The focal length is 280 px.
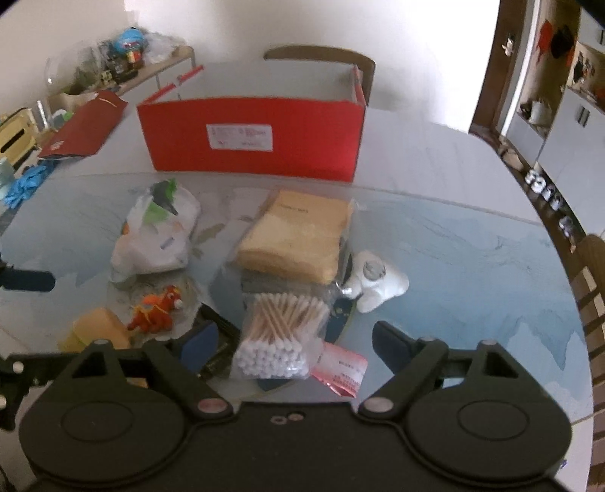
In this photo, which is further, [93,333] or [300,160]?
[300,160]

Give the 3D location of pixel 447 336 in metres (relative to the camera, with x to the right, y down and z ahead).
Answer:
(0.131, 0.067, 0.211)

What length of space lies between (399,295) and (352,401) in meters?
0.10

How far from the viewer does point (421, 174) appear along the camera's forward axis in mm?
360

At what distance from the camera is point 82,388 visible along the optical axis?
0.05m

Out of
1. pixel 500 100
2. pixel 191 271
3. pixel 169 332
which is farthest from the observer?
pixel 500 100

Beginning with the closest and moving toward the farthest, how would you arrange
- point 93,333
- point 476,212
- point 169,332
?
1. point 93,333
2. point 169,332
3. point 476,212

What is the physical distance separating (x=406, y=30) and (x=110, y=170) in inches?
43.95

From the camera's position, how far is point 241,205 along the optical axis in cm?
31.1

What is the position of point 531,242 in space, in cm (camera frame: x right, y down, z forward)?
(32.2, -2.2, 28.4)

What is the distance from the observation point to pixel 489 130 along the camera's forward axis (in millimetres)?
2264

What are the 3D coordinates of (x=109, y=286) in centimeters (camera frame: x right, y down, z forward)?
(-18.9, 2.8, 23.9)

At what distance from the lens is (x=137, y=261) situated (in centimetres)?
21.6

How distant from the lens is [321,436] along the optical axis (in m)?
0.05

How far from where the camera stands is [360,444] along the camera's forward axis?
0.04 m

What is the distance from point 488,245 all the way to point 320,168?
22.5 cm

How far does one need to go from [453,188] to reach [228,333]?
34.4cm

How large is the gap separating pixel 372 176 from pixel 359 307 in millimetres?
204

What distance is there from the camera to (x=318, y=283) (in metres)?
0.23

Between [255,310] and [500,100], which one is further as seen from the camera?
[500,100]

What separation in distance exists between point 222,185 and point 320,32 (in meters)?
0.97

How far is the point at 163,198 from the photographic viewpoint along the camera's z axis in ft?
0.79

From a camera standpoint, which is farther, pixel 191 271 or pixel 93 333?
pixel 191 271
